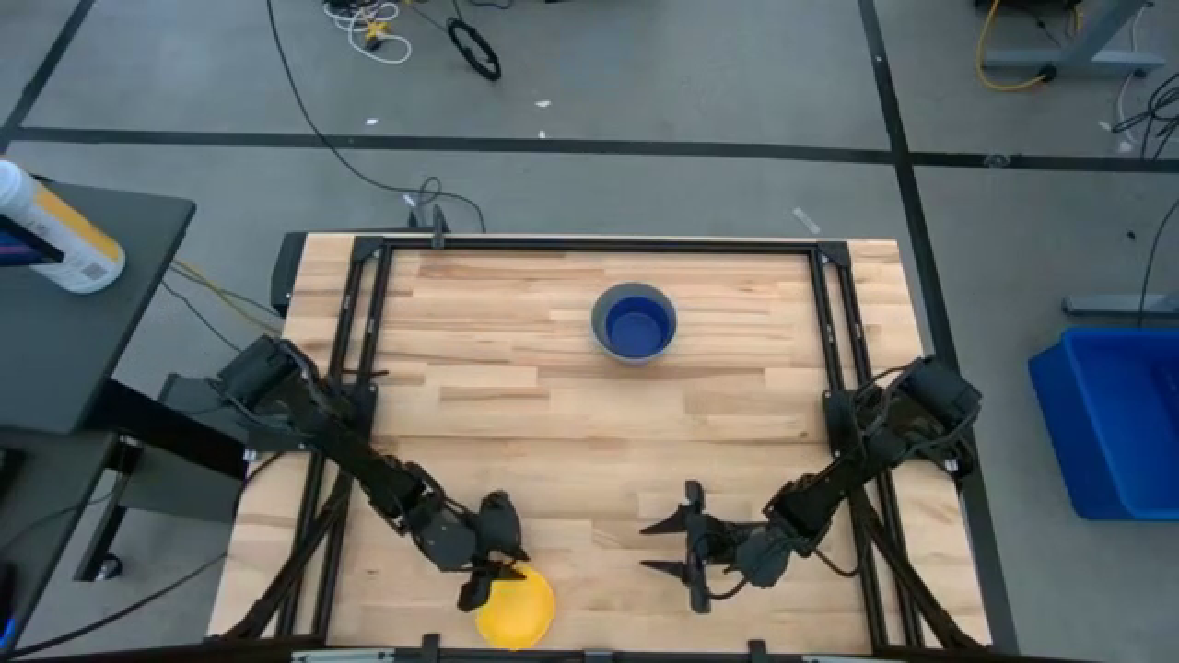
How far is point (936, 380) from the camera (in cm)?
65.5
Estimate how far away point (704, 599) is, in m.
0.798
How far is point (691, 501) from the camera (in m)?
0.864
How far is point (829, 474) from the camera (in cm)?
73.8
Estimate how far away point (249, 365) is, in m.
0.656
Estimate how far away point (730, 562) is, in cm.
82.5
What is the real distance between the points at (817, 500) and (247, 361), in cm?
71.7
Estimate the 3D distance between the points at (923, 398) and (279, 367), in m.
0.733
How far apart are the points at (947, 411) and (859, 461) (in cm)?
11.2
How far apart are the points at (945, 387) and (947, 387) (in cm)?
0.2
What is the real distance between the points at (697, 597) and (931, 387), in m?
0.406
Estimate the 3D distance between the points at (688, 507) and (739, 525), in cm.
7.8
